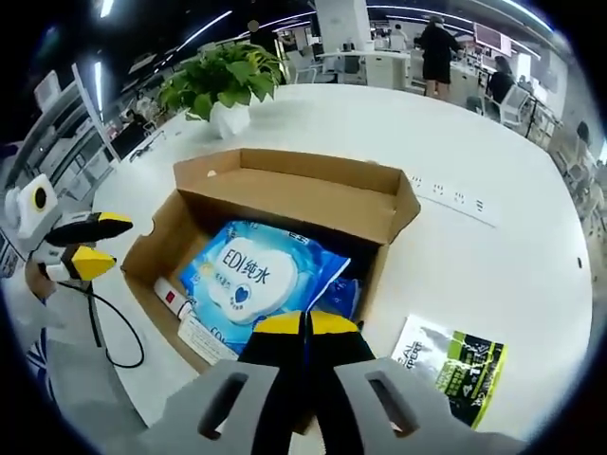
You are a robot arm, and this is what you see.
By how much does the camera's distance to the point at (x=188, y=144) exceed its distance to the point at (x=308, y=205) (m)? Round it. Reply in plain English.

0.42m.

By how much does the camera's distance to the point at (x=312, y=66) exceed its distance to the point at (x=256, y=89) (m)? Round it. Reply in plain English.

1.90m.

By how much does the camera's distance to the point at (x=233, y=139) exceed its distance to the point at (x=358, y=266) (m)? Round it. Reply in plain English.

0.36m.

